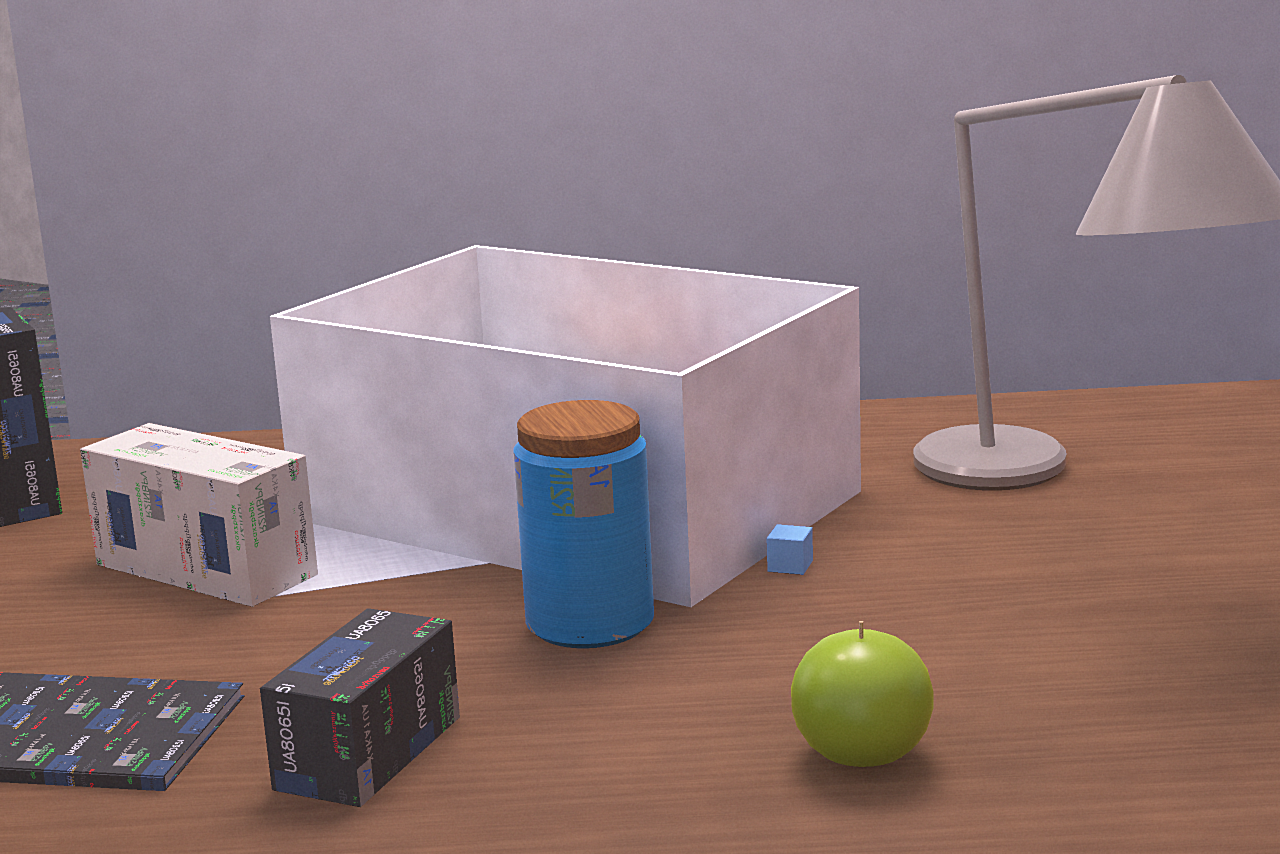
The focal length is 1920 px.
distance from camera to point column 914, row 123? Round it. 1.9 m
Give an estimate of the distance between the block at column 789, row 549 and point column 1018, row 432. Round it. 0.3 m
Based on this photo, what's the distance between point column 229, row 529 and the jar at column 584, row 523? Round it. 0.3 m
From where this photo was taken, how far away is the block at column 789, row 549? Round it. 1.4 m
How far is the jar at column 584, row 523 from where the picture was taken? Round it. 1.3 m
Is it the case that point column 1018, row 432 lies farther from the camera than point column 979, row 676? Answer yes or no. yes
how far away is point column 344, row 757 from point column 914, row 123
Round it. 1.1 m
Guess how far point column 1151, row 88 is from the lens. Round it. 1.2 m
